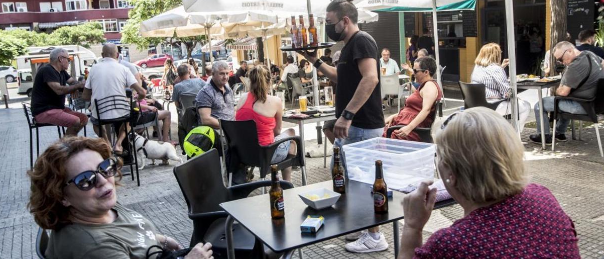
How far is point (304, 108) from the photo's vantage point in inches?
253

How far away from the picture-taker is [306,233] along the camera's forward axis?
246 centimetres

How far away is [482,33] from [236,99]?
823 centimetres

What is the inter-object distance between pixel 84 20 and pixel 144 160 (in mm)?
57565

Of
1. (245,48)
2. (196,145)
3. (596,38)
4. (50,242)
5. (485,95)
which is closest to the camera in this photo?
(50,242)

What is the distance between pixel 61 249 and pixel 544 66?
9340 mm

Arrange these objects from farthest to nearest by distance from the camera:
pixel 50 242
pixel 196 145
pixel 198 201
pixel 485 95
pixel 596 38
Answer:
pixel 596 38, pixel 485 95, pixel 196 145, pixel 198 201, pixel 50 242

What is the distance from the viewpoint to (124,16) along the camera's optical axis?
61146mm

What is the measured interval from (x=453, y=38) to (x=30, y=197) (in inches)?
611

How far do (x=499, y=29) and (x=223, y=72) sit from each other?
11.1 metres

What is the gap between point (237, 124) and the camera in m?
5.08

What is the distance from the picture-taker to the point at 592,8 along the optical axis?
12451 millimetres

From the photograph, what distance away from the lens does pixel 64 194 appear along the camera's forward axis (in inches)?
89.2

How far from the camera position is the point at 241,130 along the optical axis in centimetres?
509

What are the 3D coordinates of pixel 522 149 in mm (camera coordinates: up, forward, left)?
(-66, 1850, -730)

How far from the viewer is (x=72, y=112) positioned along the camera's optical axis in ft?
25.4

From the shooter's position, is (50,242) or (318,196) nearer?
(50,242)

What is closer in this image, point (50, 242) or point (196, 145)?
point (50, 242)

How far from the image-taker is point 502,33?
15.4 meters

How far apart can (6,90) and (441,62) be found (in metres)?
17.9

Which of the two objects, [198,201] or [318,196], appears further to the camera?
[198,201]

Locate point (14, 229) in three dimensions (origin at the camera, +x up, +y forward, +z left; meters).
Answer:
(-0.96, 5.44, 2.77)

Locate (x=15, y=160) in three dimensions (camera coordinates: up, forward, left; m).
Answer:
(-0.51, 9.38, 4.76)
